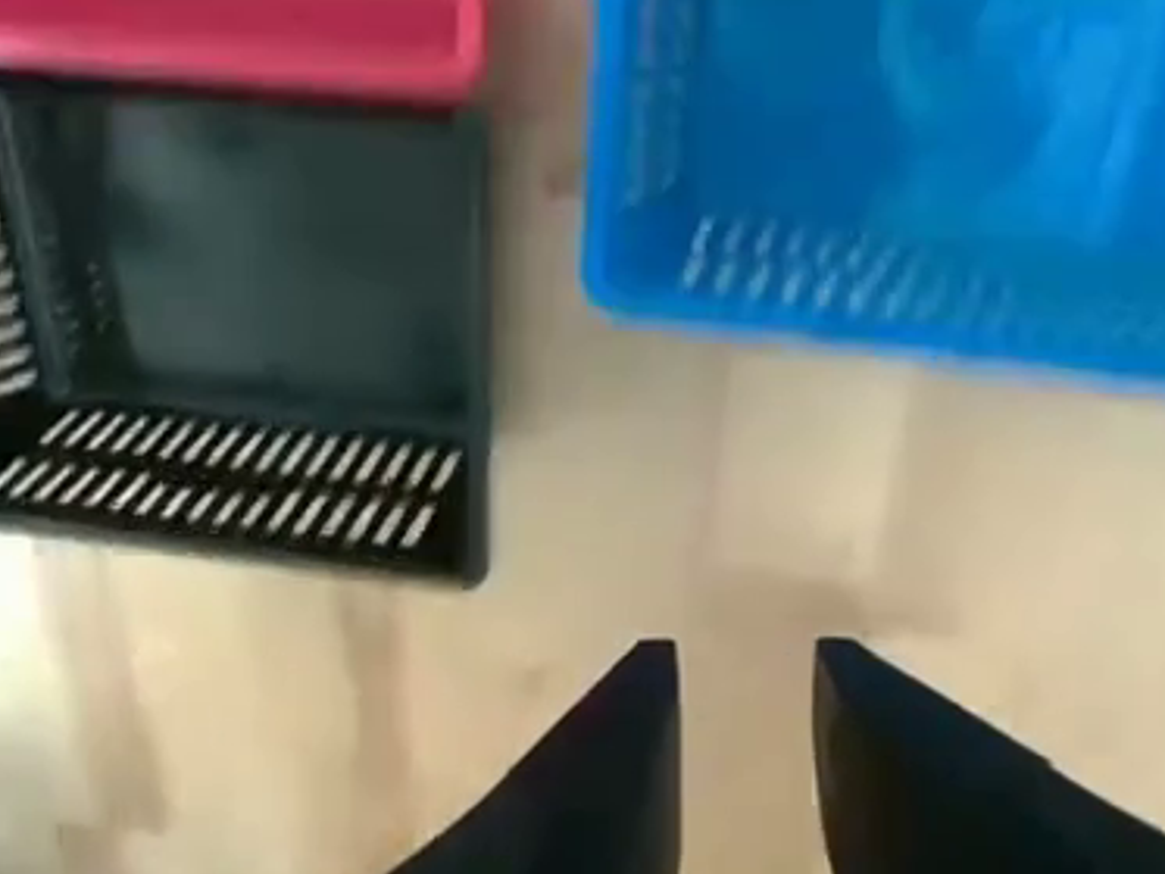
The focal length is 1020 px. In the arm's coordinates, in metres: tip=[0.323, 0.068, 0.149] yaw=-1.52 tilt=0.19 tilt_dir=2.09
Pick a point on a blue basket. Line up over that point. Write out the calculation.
Blue basket: at (1072, 173)
Going straight down, the gripper lands at: (814, 324)
Gap right in the image: about 0.055 m
Gap up in the image: about 0.037 m
Image right, in the arm's axes = (cos(yaw), sin(yaw)) = (cos(-1.52), sin(-1.52)) = (0.051, -0.999)
Image up, in the arm's axes = (-sin(yaw), cos(yaw)) = (0.999, 0.051)
Move = gap right * image right + gap up * image up = 0.055 * (0.051, -0.999) + 0.037 * (0.999, 0.051) = (0.040, -0.053) m
Target = tip + move = (0.323, 0.068) + (0.040, -0.053) = (0.363, 0.015) m
Distance to move = sqrt(0.040^2 + (-0.053)^2) = 0.066 m
Lined up before moving (within 0.02 m)? 0.066 >= 0.02, so no
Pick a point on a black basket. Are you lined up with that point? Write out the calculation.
Black basket: at (163, 301)
Going straight down, the gripper lands at: (814, 324)
Gap right in the image: about -0.174 m
Gap up in the image: about -0.001 m
Image right, in the arm's axes = (cos(yaw), sin(yaw)) = (cos(-1.52), sin(-1.52)) = (0.051, -0.999)
Image up, in the arm's axes = (-sin(yaw), cos(yaw)) = (0.999, 0.051)
Move = gap right * image right + gap up * image up = -0.174 * (0.051, -0.999) + (-0.001) * (0.999, 0.051) = (-0.010, 0.174) m
Target = tip + move = (0.323, 0.068) + (-0.010, 0.174) = (0.313, 0.242) m
Distance to move = sqrt((-0.010)^2 + 0.174^2) = 0.174 m
Lined up (within 0.02 m)? 0.174 >= 0.02, so no
